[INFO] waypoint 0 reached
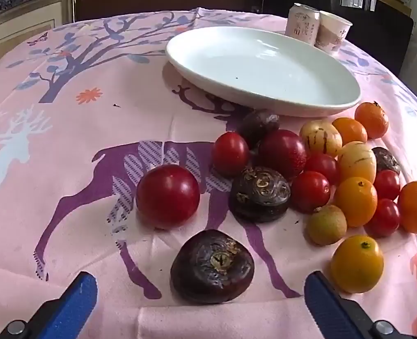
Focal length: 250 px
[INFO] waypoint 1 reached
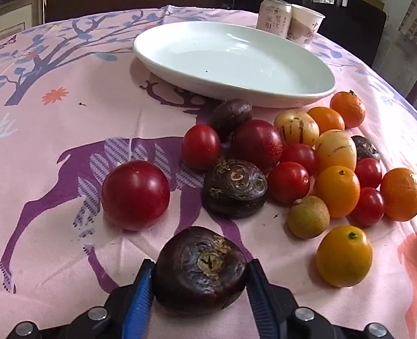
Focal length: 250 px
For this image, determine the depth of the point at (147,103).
Relative to the camera, the point at (147,103) sits at a depth of 238 millimetres.
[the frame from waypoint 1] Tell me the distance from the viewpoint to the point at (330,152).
The distance between the lens and the point at (330,152) is 178 millimetres.
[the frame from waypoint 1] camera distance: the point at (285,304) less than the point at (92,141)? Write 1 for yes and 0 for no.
1
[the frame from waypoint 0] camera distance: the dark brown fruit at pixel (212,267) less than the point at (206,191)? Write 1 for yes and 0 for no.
1
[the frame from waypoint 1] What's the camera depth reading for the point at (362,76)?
The depth of the point at (362,76) is 393 millimetres.
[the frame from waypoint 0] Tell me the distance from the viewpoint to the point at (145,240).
The camera is separated from the point at (145,240) by 155 millimetres.
